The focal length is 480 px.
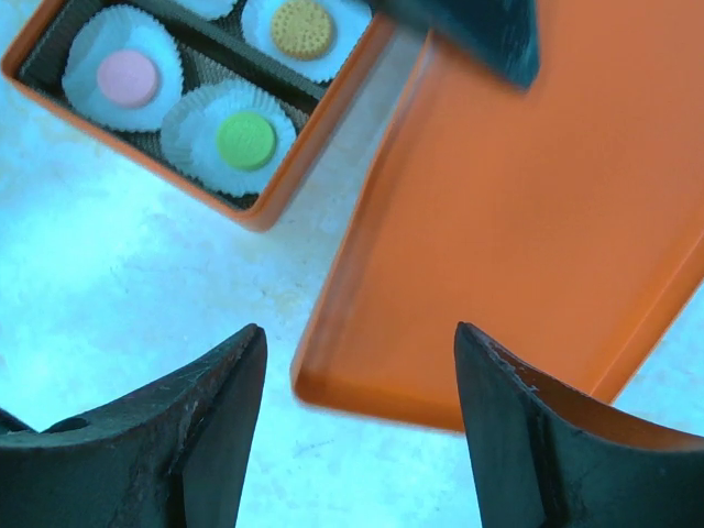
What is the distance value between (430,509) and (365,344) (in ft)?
0.63

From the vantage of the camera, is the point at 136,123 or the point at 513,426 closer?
the point at 513,426

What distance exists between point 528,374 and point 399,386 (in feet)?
0.51

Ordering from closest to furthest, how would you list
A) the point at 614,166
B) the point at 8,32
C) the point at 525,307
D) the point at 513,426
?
the point at 513,426
the point at 614,166
the point at 525,307
the point at 8,32

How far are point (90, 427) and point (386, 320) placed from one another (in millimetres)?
173

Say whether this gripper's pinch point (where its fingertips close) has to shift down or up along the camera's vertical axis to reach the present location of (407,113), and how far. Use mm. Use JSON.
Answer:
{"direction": "up", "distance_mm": 85}

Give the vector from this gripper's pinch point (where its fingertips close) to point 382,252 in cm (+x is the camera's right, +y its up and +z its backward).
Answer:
(1.2, 2.7, -7.6)

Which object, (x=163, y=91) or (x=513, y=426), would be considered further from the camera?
(x=163, y=91)

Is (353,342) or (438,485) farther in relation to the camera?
(438,485)

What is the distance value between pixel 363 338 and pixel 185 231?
202mm

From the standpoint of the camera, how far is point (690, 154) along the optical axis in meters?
0.22

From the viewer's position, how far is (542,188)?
22.1 cm

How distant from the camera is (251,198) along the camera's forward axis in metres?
0.36

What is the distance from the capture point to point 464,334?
0.440ft

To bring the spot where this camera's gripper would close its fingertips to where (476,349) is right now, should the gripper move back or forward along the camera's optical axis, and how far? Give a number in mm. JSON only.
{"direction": "back", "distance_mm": 29}

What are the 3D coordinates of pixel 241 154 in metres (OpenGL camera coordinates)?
(-0.084, 0.083, -0.367)

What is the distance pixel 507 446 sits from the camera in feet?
0.30

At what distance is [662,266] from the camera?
0.24 metres

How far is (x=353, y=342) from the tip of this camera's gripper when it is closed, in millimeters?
89

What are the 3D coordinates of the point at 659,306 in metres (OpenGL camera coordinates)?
(0.167, -0.023, -0.249)

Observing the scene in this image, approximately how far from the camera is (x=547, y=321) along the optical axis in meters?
0.25

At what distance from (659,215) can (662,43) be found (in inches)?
3.15

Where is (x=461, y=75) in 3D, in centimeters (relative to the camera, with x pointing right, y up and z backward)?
(4.6, 7.9, -19.7)

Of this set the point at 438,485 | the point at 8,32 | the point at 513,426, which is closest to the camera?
the point at 513,426

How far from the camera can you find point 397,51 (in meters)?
0.39

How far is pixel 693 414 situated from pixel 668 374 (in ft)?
0.12

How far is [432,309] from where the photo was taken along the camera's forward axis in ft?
0.78
